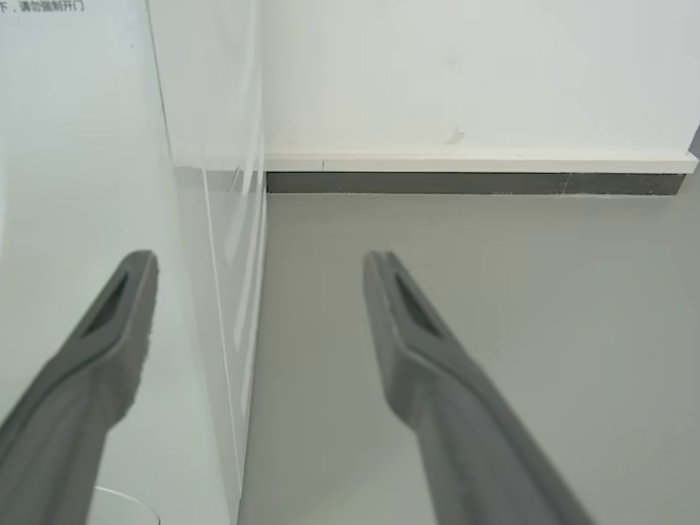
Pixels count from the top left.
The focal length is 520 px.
the white wall at pixel (478, 21) distance from lens = 0.75 m
closer to viewer the spot at pixel (639, 89) vs the spot at pixel (225, 442) = the spot at pixel (225, 442)
the white wall at pixel (478, 21) to the spot at pixel (531, 384) straight line = 0.48 m
straight-line distance the spot at pixel (606, 123) to the spot at pixel (223, 492) = 0.78 m
which nearer the spot at pixel (588, 434) or the spot at pixel (606, 123) = the spot at pixel (588, 434)
